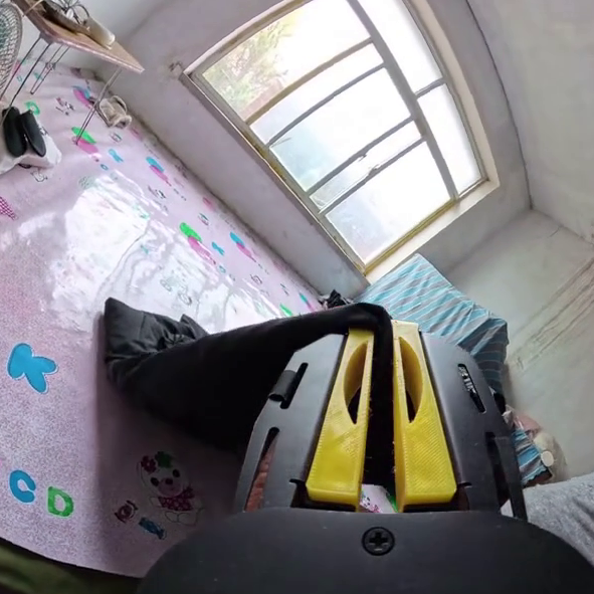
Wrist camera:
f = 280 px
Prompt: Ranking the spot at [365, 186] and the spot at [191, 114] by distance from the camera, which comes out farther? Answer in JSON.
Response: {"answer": "spot at [365, 186]"}

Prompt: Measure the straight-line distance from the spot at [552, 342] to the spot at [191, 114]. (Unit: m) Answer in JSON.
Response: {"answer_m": 3.18}

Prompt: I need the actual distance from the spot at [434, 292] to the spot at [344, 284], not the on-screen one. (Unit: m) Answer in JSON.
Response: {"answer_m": 0.85}

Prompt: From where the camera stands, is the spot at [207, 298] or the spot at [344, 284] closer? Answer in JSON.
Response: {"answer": "spot at [207, 298]"}

